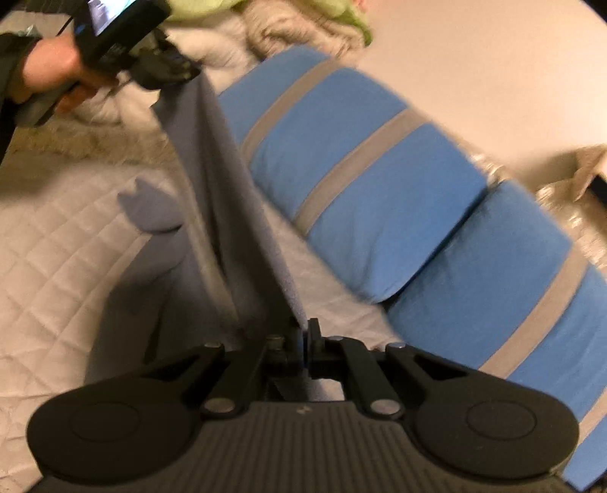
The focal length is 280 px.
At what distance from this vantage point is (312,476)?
0.04 meters

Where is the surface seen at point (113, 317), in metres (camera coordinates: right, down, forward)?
(-0.158, 0.051, 0.195)

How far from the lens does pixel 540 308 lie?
28.0cm

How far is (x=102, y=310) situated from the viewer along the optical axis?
203 mm

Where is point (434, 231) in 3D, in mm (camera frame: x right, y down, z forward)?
(210, -38, 406)

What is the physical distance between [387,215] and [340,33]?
693mm

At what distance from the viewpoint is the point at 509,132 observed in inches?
21.61

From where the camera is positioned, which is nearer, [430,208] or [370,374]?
[370,374]

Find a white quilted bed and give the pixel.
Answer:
(57, 273)

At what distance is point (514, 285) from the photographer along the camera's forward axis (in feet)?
1.01

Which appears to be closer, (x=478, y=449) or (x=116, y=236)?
(x=478, y=449)

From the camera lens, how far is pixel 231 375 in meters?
0.07

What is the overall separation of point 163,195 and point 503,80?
0.90 m

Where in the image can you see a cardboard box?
[592,170]

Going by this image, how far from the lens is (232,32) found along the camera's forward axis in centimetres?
52.2

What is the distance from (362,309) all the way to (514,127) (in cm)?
65.6

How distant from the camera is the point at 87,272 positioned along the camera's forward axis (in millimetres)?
219

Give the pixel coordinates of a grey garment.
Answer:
(213,212)

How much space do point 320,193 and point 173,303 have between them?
31.5 cm

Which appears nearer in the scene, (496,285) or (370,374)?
(370,374)
